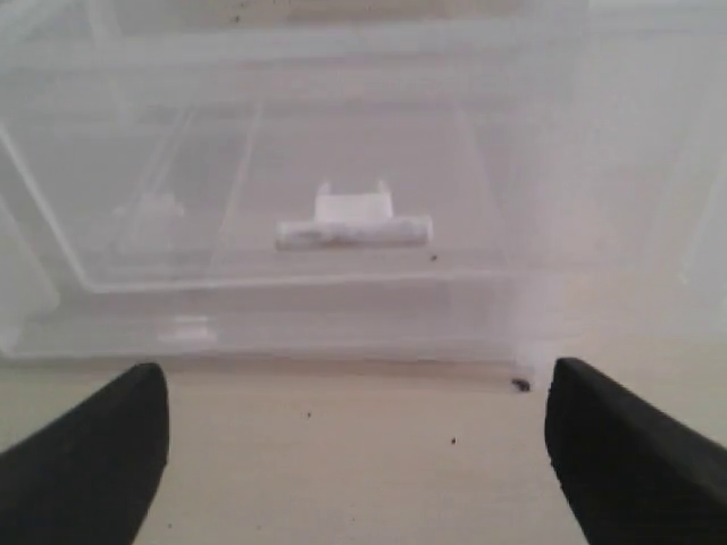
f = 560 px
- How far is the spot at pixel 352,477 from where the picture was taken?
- 0.250 m
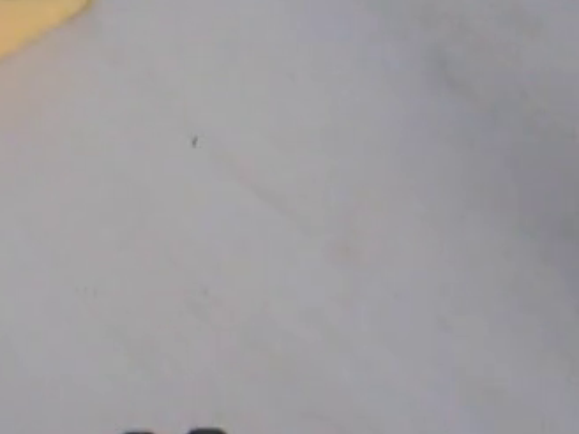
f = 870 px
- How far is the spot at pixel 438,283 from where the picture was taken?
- 0.226 m
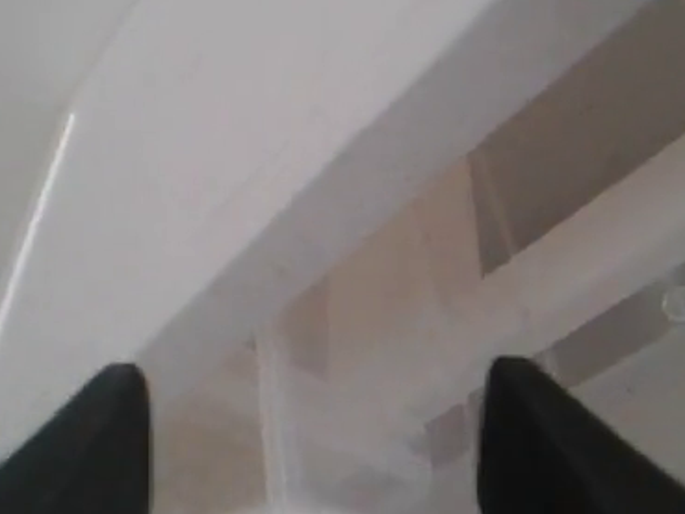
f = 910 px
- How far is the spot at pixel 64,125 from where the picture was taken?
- 0.460 m
